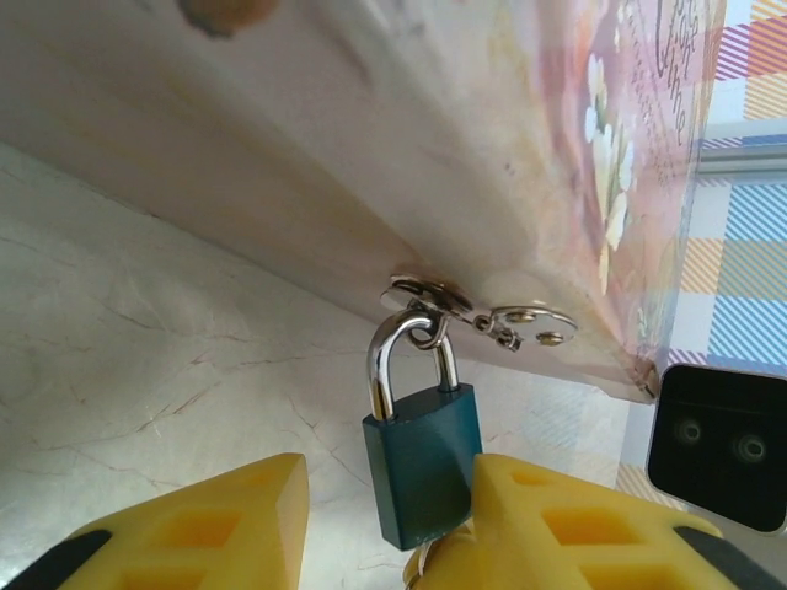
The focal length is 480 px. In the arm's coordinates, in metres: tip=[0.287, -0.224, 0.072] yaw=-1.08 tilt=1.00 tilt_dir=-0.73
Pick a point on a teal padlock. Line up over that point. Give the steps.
Teal padlock: at (422, 461)
Going straight down, the gripper lands at: (390, 479)
Offset right in the image ≈ 0.002 m
Offset up in the image ≈ 0.004 m
Image right, in the arm's axes = (cos(yaw), sin(yaw)) = (cos(-1.08), sin(-1.08)) = (0.471, -0.882)
Image up, in the arm's axes = (-sin(yaw), cos(yaw)) = (0.882, 0.471)
Move = offset right × image right + offset up × image up = 0.002 × (0.471, -0.882) + 0.004 × (0.882, 0.471) = (0.004, 0.000) m
Goal = tip + move = (0.287, -0.224) + (0.004, 0.000) = (0.291, -0.224) m
Distance to move = √(0.004² + 0.000²) = 0.004 m
Lined up already (within 0.02 m)? 0.004 < 0.02, so yes
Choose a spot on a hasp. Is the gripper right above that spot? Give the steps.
Hasp: at (426, 295)
Going straight down, the gripper lands at: (390, 479)
Offset right in the image ≈ 0.005 m
Offset up in the image ≈ 0.036 m
Image right, in the arm's axes = (cos(yaw), sin(yaw)) = (cos(-1.08), sin(-1.08)) = (0.471, -0.882)
Image up, in the arm's axes = (-sin(yaw), cos(yaw)) = (0.882, 0.471)
Move = offset right × image right + offset up × image up = 0.005 × (0.471, -0.882) + 0.036 × (0.882, 0.471) = (0.034, 0.013) m
Goal = tip + move = (0.287, -0.224) + (0.034, 0.013) = (0.321, -0.211) m
Distance to move = √(0.034² + 0.013²) = 0.036 m
Lined up (within 0.02 m)? 0.036 ≥ 0.02, so no
